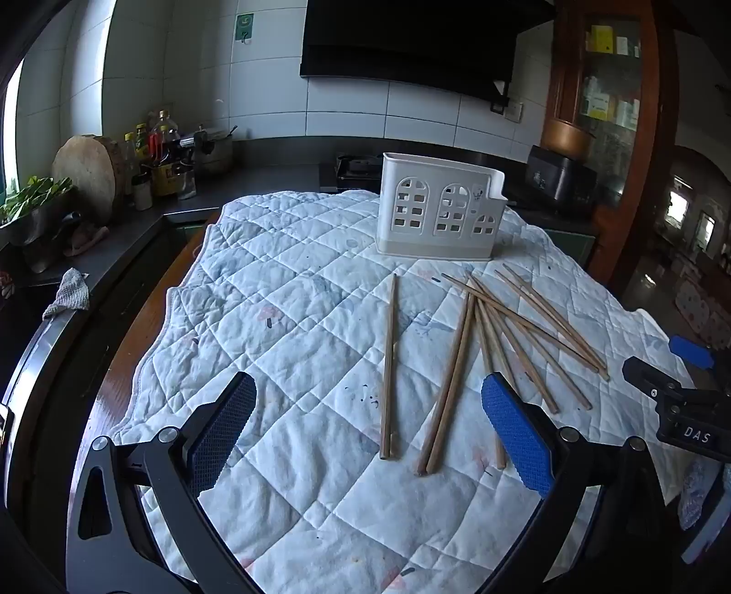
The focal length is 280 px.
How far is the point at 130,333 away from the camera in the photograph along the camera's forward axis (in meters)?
0.251

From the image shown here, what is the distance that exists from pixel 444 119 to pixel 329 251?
1.028 m

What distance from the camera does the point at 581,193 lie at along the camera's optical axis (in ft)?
2.710

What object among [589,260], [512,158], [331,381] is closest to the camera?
[331,381]

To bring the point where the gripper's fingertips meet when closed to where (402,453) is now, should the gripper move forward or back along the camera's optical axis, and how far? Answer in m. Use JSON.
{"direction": "forward", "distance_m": 0.053}

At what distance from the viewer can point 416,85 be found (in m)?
0.932

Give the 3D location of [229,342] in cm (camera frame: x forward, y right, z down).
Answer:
(25.4, -13.9, 4.7)

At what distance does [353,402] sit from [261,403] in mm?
75

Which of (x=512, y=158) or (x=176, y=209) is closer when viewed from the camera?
(x=176, y=209)

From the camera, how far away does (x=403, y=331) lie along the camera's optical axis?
0.942ft

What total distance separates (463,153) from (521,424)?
1.319 metres

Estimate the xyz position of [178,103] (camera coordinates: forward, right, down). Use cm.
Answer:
(76.6, -79.9, -80.8)

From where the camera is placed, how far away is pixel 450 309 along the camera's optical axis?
32.5 centimetres

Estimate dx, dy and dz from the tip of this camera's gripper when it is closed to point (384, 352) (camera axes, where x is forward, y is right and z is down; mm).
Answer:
(133, 15, 19)

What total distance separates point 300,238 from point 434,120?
983 millimetres

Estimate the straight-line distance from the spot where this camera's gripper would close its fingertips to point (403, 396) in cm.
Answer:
10.8

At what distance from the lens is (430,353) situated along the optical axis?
0.864ft

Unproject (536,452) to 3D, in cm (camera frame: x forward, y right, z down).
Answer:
(6.1, 4.8, 4.5)

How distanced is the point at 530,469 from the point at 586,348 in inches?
12.37

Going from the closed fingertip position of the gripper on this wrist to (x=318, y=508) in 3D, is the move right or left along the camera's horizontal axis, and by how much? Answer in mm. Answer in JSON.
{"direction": "left", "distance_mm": 33}

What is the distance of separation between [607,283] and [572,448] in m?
1.294

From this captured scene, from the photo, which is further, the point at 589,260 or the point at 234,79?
the point at 589,260

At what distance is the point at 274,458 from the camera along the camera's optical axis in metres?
0.169

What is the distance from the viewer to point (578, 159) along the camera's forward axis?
788 millimetres

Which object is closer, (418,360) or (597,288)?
(418,360)

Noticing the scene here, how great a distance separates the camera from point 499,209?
38.5cm

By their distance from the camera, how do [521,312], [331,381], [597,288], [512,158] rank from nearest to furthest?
1. [331,381]
2. [521,312]
3. [597,288]
4. [512,158]
